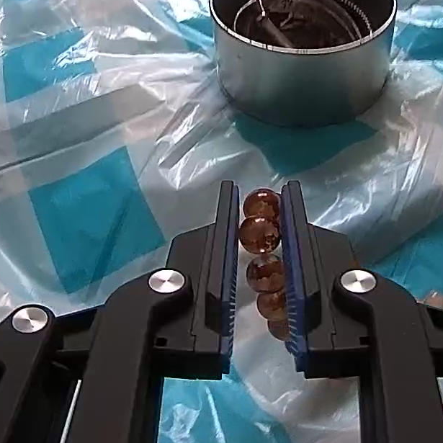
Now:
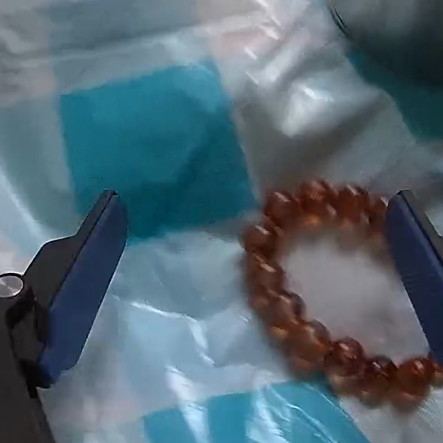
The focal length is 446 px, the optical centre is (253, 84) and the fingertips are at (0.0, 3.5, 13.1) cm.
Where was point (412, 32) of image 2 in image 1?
[277, 94]
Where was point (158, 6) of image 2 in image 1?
[85, 114]
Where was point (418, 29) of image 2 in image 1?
[282, 90]
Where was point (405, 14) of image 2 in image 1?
[268, 81]
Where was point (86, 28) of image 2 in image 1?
[39, 140]
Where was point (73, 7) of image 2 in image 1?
[27, 126]
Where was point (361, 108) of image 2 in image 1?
[235, 162]
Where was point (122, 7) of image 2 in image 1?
[61, 120]
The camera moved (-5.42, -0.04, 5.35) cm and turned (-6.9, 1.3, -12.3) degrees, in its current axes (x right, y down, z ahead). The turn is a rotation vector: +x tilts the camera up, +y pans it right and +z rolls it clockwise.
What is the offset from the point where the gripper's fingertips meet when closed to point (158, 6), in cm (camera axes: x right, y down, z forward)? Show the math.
In image 1: (85, 114)
Lens distortion: too large to triangulate
Depth by eye ~ 16.1 cm
Right of the camera = (x - centre x) * depth / focal length = (158 - 253) * 16.1 / 446 = -3.4 cm
Down from the camera = (y - centre y) * depth / focal length = (6 - 84) * 16.1 / 446 = -2.8 cm
From the fingertips = (right, down, depth) - fingertips = (-3.4, -2.8, 16.1) - (0.0, 3.5, 13.1) = (-3.4, -6.3, 3.0) cm
Would closing now pinch that exact spot? no
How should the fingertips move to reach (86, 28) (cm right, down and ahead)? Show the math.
In image 1: (39, 140)
Lens distortion: too large to triangulate
Depth by eye ~ 15.1 cm
Right of the camera ~ -6.0 cm
Down from the camera ~ -2.0 cm
From the fingertips = (right, down, depth) - fingertips = (-6.0, -2.0, 15.1) - (0.0, 3.5, 13.1) = (-6.0, -5.5, 2.0) cm
Would closing now pinch that exact spot? no
